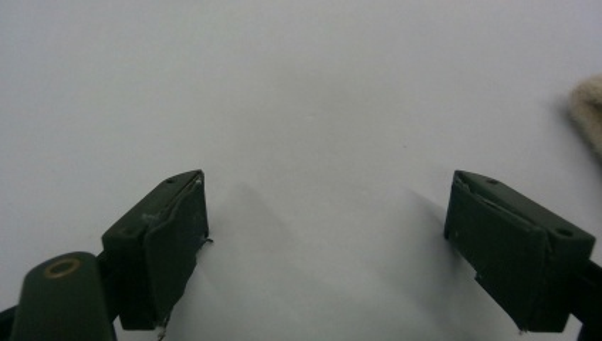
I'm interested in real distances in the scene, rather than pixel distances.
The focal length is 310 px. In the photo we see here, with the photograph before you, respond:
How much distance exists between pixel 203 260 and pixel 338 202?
1.97 inches

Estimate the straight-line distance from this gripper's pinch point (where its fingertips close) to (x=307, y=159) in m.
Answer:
0.014

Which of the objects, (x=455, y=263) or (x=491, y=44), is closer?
(x=455, y=263)

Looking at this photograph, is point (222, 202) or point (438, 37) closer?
point (222, 202)

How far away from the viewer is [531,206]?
6.6 cm

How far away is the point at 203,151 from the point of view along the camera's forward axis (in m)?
0.120

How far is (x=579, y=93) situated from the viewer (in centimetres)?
11.8

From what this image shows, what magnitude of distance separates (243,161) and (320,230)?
0.039 metres

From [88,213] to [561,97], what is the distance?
20.0cm

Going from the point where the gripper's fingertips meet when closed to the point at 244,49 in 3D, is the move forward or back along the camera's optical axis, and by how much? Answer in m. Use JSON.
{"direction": "forward", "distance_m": 0.035}

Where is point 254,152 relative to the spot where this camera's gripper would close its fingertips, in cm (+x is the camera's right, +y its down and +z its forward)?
(-2.7, -1.3, 0.8)

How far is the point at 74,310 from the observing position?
49 millimetres

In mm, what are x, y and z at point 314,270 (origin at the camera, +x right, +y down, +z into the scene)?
(5, 33, 100)

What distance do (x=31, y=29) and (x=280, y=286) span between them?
6.89 inches

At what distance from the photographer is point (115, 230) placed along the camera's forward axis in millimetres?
61

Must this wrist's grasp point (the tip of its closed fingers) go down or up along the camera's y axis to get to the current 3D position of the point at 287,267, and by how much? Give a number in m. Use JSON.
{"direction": "down", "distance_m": 0.025}

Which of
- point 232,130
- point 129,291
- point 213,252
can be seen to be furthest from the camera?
point 232,130

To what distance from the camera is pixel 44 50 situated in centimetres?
14.4

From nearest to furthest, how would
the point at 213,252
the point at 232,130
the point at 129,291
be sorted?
the point at 129,291
the point at 213,252
the point at 232,130

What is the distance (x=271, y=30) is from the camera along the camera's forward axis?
154 millimetres

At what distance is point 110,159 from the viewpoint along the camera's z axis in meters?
0.117

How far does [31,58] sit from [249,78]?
0.101 m

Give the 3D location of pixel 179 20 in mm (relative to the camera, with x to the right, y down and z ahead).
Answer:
(-61, -76, 155)

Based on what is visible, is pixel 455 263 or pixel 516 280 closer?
pixel 516 280

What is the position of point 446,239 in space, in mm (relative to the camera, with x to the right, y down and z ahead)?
(50, 24, 106)

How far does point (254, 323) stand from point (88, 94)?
0.117m

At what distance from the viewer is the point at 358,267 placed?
101 mm
